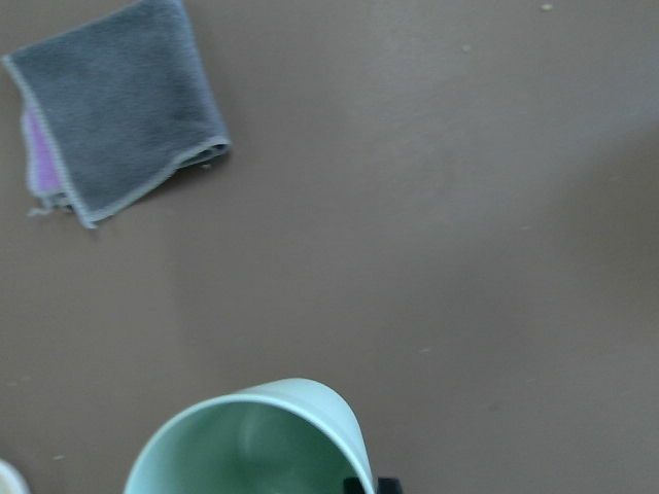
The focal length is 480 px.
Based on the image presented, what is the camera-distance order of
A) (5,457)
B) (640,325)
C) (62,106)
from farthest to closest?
(62,106)
(5,457)
(640,325)

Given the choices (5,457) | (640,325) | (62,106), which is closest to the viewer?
(640,325)

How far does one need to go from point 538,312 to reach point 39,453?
0.297 m

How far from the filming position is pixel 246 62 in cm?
31.4

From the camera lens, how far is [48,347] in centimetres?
29.0

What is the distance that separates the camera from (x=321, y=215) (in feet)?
0.941

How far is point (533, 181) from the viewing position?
0.277 meters

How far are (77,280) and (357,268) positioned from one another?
17.4 cm

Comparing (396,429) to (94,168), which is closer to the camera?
(396,429)

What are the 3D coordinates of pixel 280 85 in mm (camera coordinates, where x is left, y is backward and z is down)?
(32, -308, -103)

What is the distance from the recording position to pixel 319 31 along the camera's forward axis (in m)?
0.313

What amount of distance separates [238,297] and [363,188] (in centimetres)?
9.9

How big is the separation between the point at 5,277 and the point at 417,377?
10.36 inches

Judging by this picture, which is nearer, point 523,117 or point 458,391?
point 458,391

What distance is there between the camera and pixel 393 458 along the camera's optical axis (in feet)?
0.836

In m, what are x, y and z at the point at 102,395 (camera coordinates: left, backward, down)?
(0.134, -0.280, 0.088)

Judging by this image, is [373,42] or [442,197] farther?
[373,42]

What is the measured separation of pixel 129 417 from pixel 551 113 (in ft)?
1.004

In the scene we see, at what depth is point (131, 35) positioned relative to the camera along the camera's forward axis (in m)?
0.313

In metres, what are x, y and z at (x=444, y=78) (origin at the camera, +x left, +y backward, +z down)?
(-0.071, -0.296, -0.104)

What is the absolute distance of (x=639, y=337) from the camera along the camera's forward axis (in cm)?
25.3

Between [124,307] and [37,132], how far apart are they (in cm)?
12.8

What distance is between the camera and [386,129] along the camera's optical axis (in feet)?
0.963
